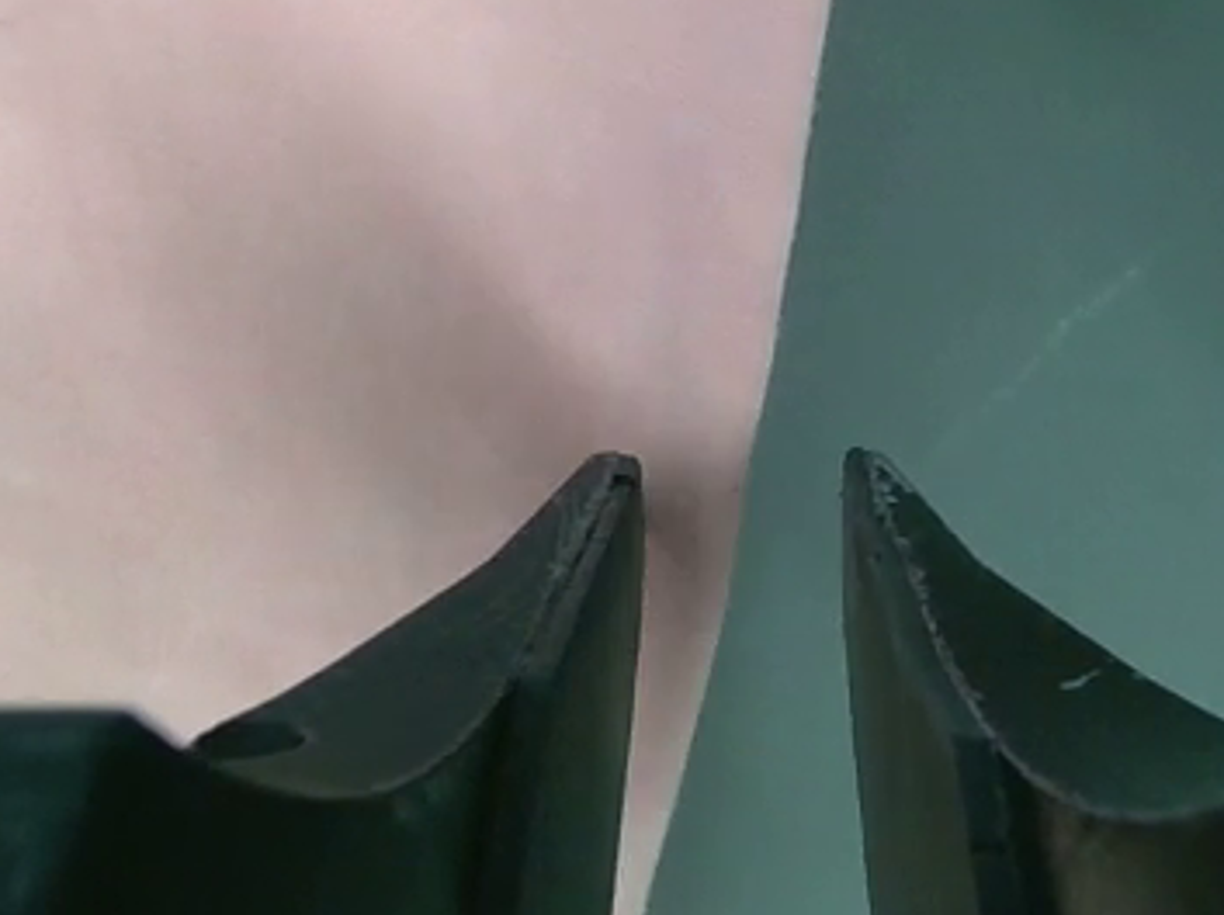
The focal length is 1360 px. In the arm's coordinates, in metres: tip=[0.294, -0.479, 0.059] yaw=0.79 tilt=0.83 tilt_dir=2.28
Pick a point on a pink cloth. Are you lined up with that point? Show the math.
Pink cloth: at (192, 71)
Where the gripper would land, going straight down: (722, 455)
Gap right in the image ≈ -0.059 m
Gap up in the image ≈ 0.046 m
Image right, in the arm's axes = (cos(yaw), sin(yaw)) = (cos(0.79), sin(0.79)) = (0.704, 0.710)
Image up, in the arm's axes = (-sin(yaw), cos(yaw)) = (-0.710, 0.704)
Move = gap right × image right + gap up × image up = -0.059 × (0.704, 0.710) + 0.046 × (-0.710, 0.704) = (-0.074, -0.010) m
Target = tip + move = (0.294, -0.479) + (-0.074, -0.010) = (0.220, -0.489) m
Length of the move = √((-0.074)² + (-0.010)²) = 0.075 m
Lined up (within 0.02 m)? 0.075 ≥ 0.02, so no
